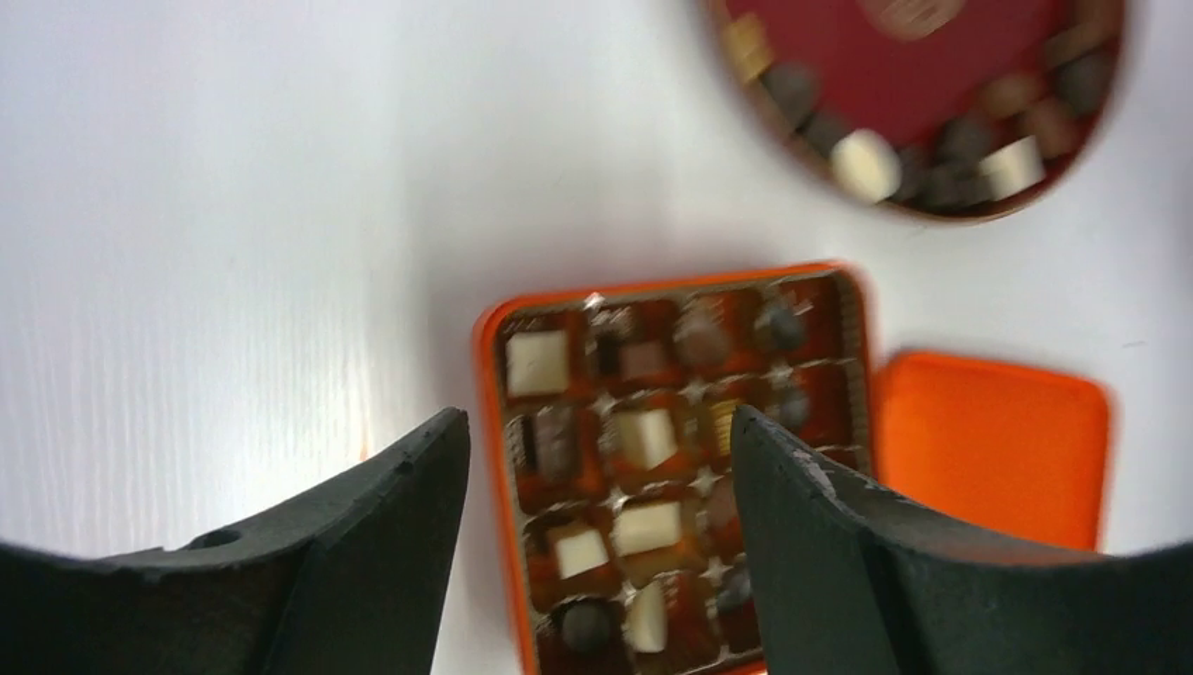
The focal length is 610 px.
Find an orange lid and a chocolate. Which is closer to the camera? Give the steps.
Orange lid: at (992, 443), depth ≈ 38.2 cm
Chocolate: at (788, 83), depth ≈ 31.1 cm
Depths: 31.1 < 38.2
Closer to the camera: chocolate
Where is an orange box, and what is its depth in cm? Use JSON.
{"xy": [598, 481], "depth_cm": 27.7}
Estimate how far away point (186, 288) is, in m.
0.255
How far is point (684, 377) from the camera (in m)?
0.283
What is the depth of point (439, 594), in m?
0.122
